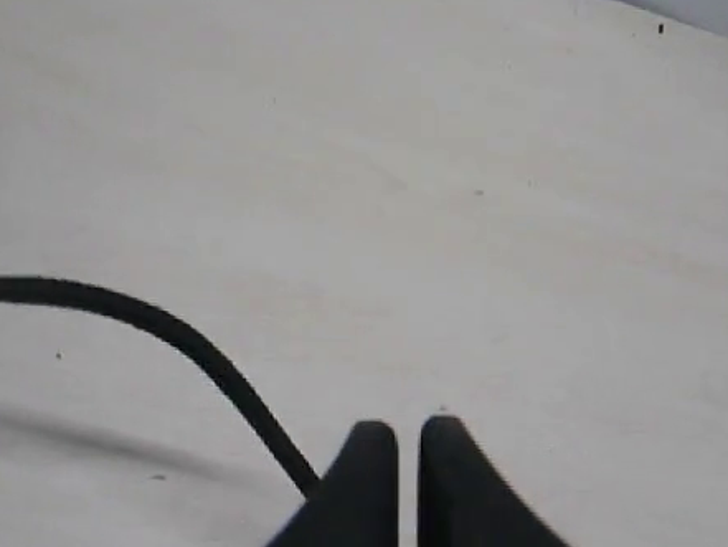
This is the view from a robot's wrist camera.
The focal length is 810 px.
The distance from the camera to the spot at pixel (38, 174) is 0.312 metres.
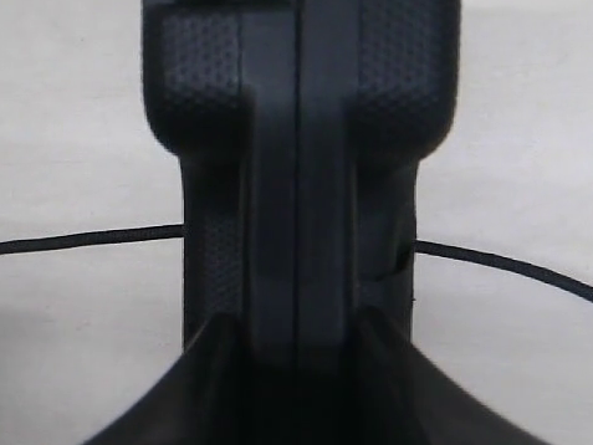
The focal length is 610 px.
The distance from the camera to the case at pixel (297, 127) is 0.104 metres.
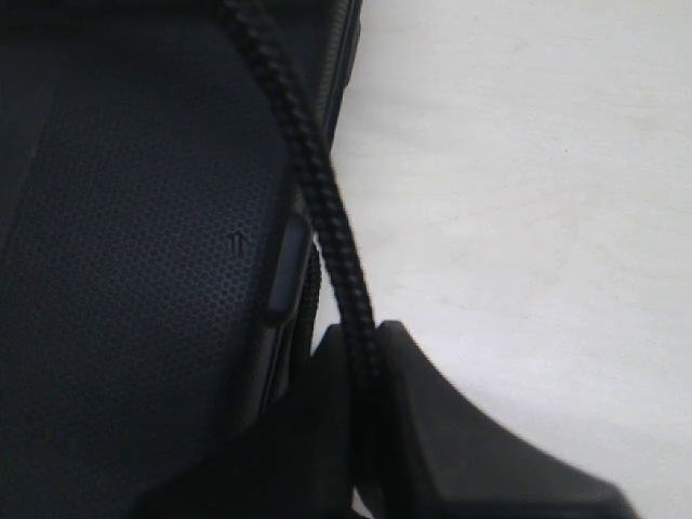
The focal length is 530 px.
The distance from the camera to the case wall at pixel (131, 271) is 0.121 metres.
